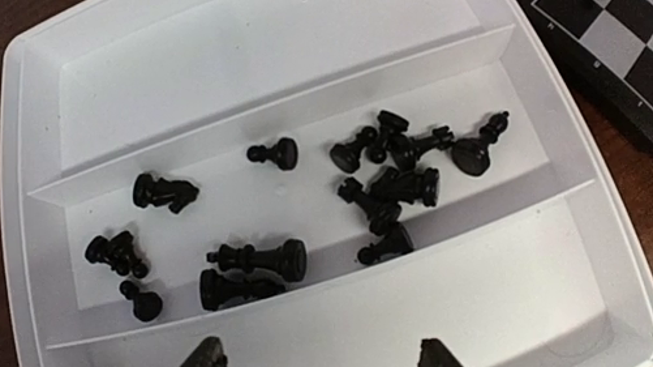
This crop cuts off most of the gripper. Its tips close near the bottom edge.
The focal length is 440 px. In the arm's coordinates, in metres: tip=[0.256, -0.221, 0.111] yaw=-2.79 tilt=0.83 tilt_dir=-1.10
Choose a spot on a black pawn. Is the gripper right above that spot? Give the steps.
Black pawn: at (147, 303)
Going straight down, the gripper lands at: (349, 335)
Gap right in the image: about -0.095 m
Gap up in the image: about 0.010 m
Image right, in the arm's axes = (cos(yaw), sin(yaw)) = (cos(-2.79), sin(-2.79)) = (-0.939, -0.344)
Image up, in the arm's axes = (-sin(yaw), cos(yaw)) = (0.344, -0.939)
Move = gap right * image right + gap up * image up = -0.095 * (-0.939, -0.344) + 0.010 * (0.344, -0.939) = (0.093, 0.023) m
Target = tip + move = (0.256, -0.221) + (0.093, 0.023) = (0.349, -0.198) m
Distance to move = sqrt(0.093^2 + 0.023^2) = 0.096 m
Lined up (within 0.02 m)? 0.096 >= 0.02, so no
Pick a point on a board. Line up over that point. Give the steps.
Board: at (643, 42)
Going straight down, the gripper lands at: (349, 335)
Gap right in the image: about 0.170 m
Gap up in the image: about 0.135 m
Image right, in the arm's axes = (cos(yaw), sin(yaw)) = (cos(-2.79), sin(-2.79)) = (-0.939, -0.344)
Image up, in the arm's axes = (-sin(yaw), cos(yaw)) = (0.344, -0.939)
Move = gap right * image right + gap up * image up = 0.170 * (-0.939, -0.344) + 0.135 * (0.344, -0.939) = (-0.113, -0.185) m
Target = tip + move = (0.256, -0.221) + (-0.113, -0.185) = (0.143, -0.406) m
Distance to move = sqrt((-0.113)^2 + (-0.185)^2) = 0.217 m
Lined up before moving (within 0.02 m)? 0.217 >= 0.02, so no
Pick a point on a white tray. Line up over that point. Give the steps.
White tray: at (351, 9)
Going straight down, the gripper lands at: (349, 335)
Gap right in the image: about 0.005 m
Gap up in the image: about 0.170 m
Image right, in the arm's axes = (cos(yaw), sin(yaw)) = (cos(-2.79), sin(-2.79)) = (-0.939, -0.344)
Image up, in the arm's axes = (-sin(yaw), cos(yaw)) = (0.344, -0.939)
Move = gap right * image right + gap up * image up = 0.005 * (-0.939, -0.344) + 0.170 * (0.344, -0.939) = (0.054, -0.161) m
Target = tip + move = (0.256, -0.221) + (0.054, -0.161) = (0.310, -0.382) m
Distance to move = sqrt(0.054^2 + (-0.161)^2) = 0.170 m
Lined up before moving (within 0.02 m)? 0.170 >= 0.02, so no
